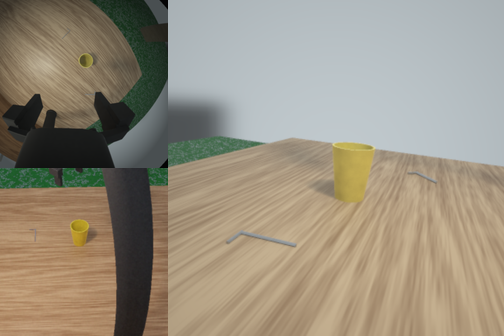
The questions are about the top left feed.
A straight line from the cup at (85, 60) to the spot at pixel (82, 114) would be 441 mm long.
Looking through the camera, the hex key at (66, 33) is about 373 mm away.
Seen from the camera, the cup at (85, 60) lies at a depth of 454 mm.
The distance between the lens and the spot at pixel (29, 19) is 266 mm.
The depth of the spot at pixel (113, 90) is 585 mm.
A string stretched from the hex key at (66, 33) to the spot at pixel (60, 57) would measure 160 mm.
